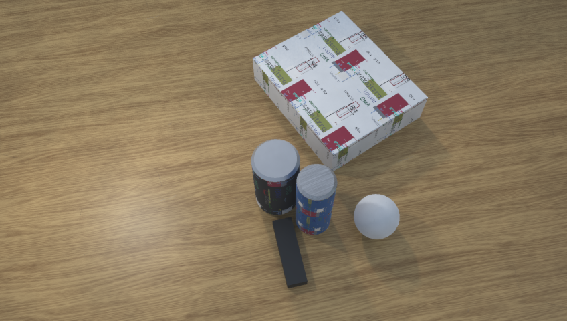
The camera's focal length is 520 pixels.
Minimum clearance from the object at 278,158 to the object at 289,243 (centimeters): 1.1
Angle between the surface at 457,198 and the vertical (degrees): 90
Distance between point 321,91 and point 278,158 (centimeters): 18.2
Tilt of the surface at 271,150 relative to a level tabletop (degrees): 0
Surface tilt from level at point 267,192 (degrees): 90
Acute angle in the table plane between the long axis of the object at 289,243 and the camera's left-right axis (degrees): 77
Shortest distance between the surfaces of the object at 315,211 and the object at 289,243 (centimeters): 0.6
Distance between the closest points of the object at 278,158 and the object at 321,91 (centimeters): 6.0
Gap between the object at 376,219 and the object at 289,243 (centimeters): 8.8
